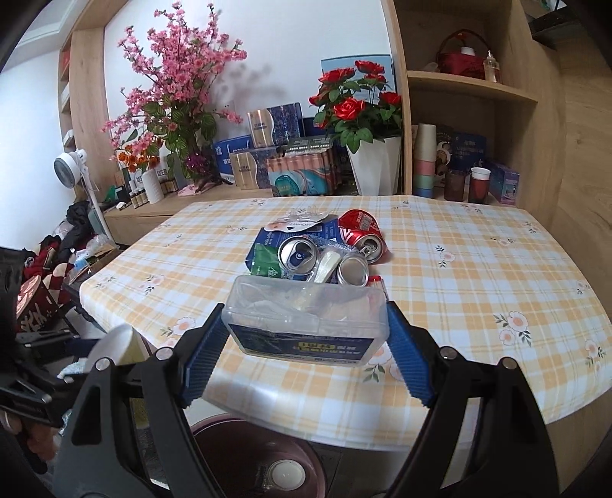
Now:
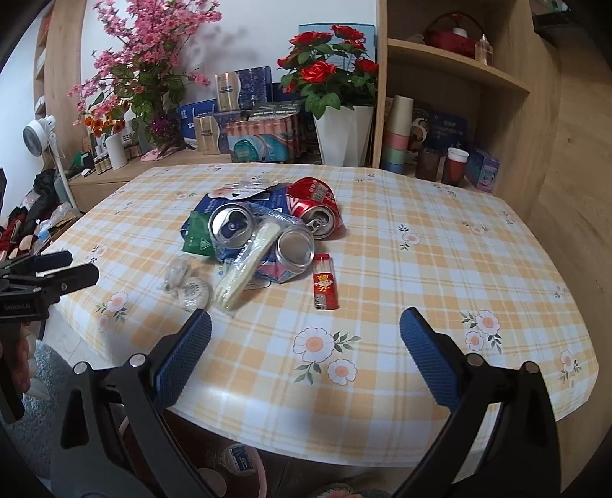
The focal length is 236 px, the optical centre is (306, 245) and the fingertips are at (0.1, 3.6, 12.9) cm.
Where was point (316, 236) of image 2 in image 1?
[368, 261]
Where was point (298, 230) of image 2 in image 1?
[354, 256]
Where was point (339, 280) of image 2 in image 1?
[391, 297]
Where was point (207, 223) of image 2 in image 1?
[275, 254]
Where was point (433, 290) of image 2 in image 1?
[470, 298]
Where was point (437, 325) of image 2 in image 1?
[474, 327]
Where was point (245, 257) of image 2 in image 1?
[312, 282]
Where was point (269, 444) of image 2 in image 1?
[342, 438]
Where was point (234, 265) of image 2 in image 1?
[301, 289]
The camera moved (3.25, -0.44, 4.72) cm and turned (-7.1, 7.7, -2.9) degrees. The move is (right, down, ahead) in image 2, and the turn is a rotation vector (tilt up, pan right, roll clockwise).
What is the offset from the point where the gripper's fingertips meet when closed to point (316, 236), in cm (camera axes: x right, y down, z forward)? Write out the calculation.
In image 1: (368, 261)
Lens distortion: too large to triangulate
Estimated depth ~ 33.4 cm
Right of the camera = (x - centre x) * depth / focal length = (316 - 306) * 33.4 / 236 = 1.4 cm
Down from the camera = (y - centre y) * depth / focal length = (236 - 245) * 33.4 / 236 = -1.3 cm
Offset = (right, down, depth) - fingertips = (1.4, -1.3, 33.4) - (0.1, 3.6, 12.9) = (1.3, -4.9, 20.5) cm
Between the fingers? no
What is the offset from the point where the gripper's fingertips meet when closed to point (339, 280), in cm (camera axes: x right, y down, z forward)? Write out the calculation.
In image 1: (391, 297)
Lens distortion: too large to triangulate
Estimated depth ~ 28.0 cm
Right of the camera = (x - centre x) * depth / focal length = (339 - 306) * 28.0 / 236 = 3.9 cm
Down from the camera = (y - centre y) * depth / focal length = (280 - 245) * 28.0 / 236 = 4.2 cm
Offset = (right, down, depth) - fingertips = (3.9, 4.2, 28.0) - (0.1, 3.6, 12.9) = (3.8, 0.6, 15.1) cm
Between the fingers? no
